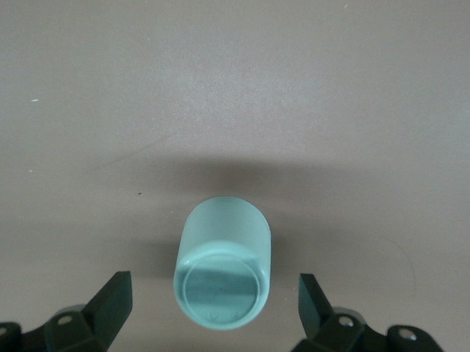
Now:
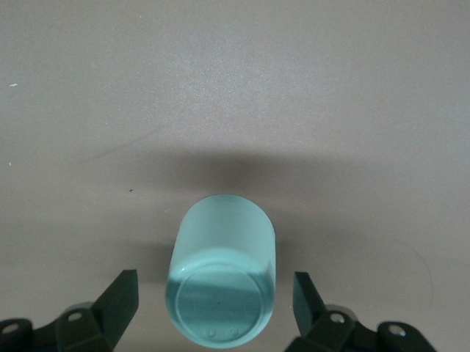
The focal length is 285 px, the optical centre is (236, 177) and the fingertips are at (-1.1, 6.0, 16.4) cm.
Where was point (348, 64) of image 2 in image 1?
[333, 78]
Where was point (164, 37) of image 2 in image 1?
[170, 56]
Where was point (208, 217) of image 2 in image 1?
[210, 216]
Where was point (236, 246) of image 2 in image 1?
[235, 239]
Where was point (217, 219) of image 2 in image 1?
[218, 218]
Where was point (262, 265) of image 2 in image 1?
[258, 256]
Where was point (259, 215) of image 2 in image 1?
[256, 214]
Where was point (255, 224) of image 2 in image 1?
[252, 221]
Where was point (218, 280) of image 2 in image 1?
[220, 269]
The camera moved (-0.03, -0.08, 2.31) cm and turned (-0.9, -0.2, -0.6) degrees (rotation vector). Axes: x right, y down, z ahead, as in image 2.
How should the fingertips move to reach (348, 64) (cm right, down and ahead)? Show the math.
Same point in image 1: (333, 78)
Lens distortion: small
With the camera's turn undone = (333, 78) rotated by (0.9, 0.2, 0.6) degrees = (336, 74)
Parallax in x = 336 − 348 = -12 px
Pixels from centre = 336 − 236 = 100 px
Depth = (focal length × move right − pixels from centre × move ahead) / parallax = (285 × (-0.03) − 100 × 2.31) / (-12) = (-8.55 − 231) / (-12) = -239.55 / (-12) = 20.0 cm
Right of the camera = (x − centre x) × depth / focal length = (348 − 236) × 20.0 / 285 = 7.9 cm
Down from the camera = (y − centre y) × depth / focal length = (64 − 177) × 20.0 / 285 = -7.9 cm
Offset = (right, down, depth) − fingertips = (7.9, -7.9, 20.0) − (-1.1, 6.0, 16.4) = (9.0, -13.9, 3.6) cm
If I closed now, would that point be between the fingertips? no
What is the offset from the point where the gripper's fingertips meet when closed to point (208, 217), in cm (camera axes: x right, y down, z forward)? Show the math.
Same point in image 1: (210, 216)
Lens distortion: small
With the camera's turn undone = (210, 216) rotated by (0.9, 0.2, 0.6) degrees = (211, 211)
Parallax in y = 211 − 217 = -6 px, too small to triangulate
Depth ≈ 18.7 cm
Right of the camera = (x − centre x) × depth / focal length = (208 − 236) × 18.7 / 285 = -1.8 cm
Down from the camera = (y − centre y) × depth / focal length = (217 − 177) × 18.7 / 285 = 2.6 cm
Offset = (right, down, depth) − fingertips = (-1.8, 2.6, 18.7) − (-1.1, 6.0, 16.4) = (-0.7, -3.4, 2.3) cm
If I closed now, would that point be between the fingertips? no
